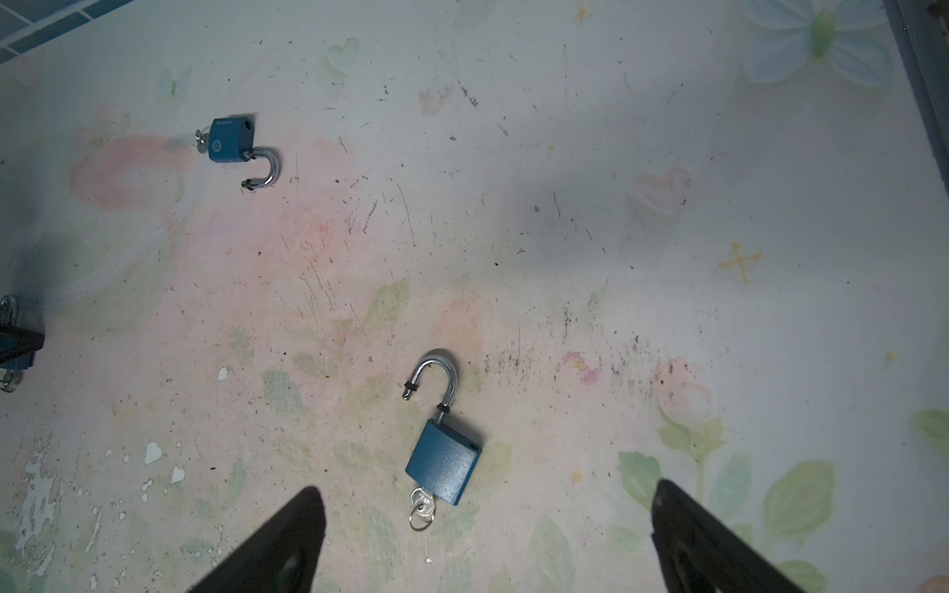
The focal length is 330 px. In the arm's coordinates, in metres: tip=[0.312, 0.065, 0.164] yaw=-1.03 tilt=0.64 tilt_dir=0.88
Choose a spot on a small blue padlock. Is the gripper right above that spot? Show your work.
Small blue padlock: pixel (443, 460)
Going straight down, the gripper lands at: (529, 413)
Error right in the picture ≈ -0.060 m
Error up in the picture ≈ -0.029 m
Picture right, in the arm's axes = (cos(yaw), sin(yaw)) = (cos(-1.03), sin(-1.03)) = (0.515, -0.857)
Picture up, in the arm's axes = (-sin(yaw), cos(yaw)) = (0.857, 0.515)
Move = error right · picture right + error up · picture up = -0.060 · (0.515, -0.857) + (-0.029) · (0.857, 0.515) = (-0.056, 0.036) m
Goal = tip + move = (0.312, 0.065) + (-0.056, 0.036) = (0.256, 0.101) m
Distance to move = √((-0.056)² + 0.036²) = 0.067 m
Lined up (within 0.02 m)? 0.067 ≥ 0.02, so no
